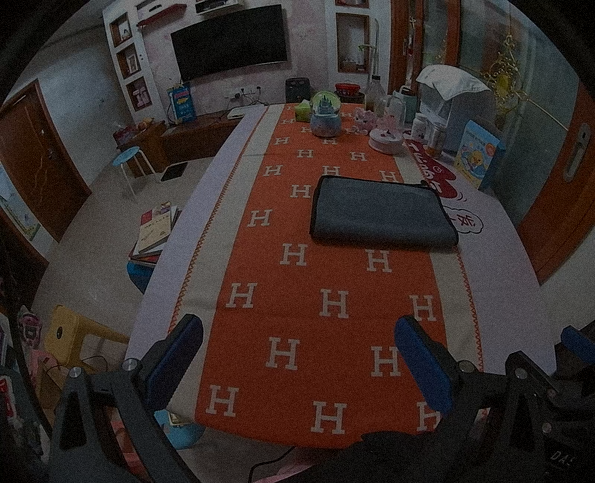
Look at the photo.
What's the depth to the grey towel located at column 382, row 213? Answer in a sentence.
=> The camera sees the grey towel located at column 382, row 213 at a depth of 434 mm.
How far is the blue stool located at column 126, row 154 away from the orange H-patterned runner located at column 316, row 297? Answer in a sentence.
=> The orange H-patterned runner located at column 316, row 297 lies at a distance from the blue stool located at column 126, row 154 of about 2278 mm.
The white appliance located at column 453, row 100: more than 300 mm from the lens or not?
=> yes
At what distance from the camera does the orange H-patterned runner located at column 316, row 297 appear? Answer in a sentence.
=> The estimated depth of the orange H-patterned runner located at column 316, row 297 from the camera is 357 mm.
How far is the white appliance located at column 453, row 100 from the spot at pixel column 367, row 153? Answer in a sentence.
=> The real-world distance between the white appliance located at column 453, row 100 and the spot at pixel column 367, row 153 is approximately 354 mm.
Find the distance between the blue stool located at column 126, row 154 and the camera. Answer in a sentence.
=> The blue stool located at column 126, row 154 has a depth from the camera of 1581 mm.
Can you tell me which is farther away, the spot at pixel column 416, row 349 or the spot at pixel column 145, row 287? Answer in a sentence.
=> Between the spot at pixel column 416, row 349 and the spot at pixel column 145, row 287, the more distant from the lens is the spot at pixel column 145, row 287.
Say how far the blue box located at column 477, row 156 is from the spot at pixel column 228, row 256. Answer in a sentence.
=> The direct distance between the blue box located at column 477, row 156 and the spot at pixel column 228, row 256 works out to 701 mm.
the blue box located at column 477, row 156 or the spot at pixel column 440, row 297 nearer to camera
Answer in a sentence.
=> Comparing the blue box located at column 477, row 156 and the spot at pixel column 440, row 297, the smaller distance from the camera belongs to the spot at pixel column 440, row 297.
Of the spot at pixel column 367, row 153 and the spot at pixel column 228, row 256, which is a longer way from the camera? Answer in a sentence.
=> Of the spot at pixel column 367, row 153 and the spot at pixel column 228, row 256, the one sitting further away is the spot at pixel column 367, row 153.
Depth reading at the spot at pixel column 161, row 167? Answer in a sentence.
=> From the look of it, the spot at pixel column 161, row 167 is 2076 mm from the camera.
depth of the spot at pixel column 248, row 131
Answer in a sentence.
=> The camera is separated from the spot at pixel column 248, row 131 by 747 mm.
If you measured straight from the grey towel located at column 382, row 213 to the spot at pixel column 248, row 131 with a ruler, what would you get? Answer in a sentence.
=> The grey towel located at column 382, row 213 and the spot at pixel column 248, row 131 are 594 mm apart.
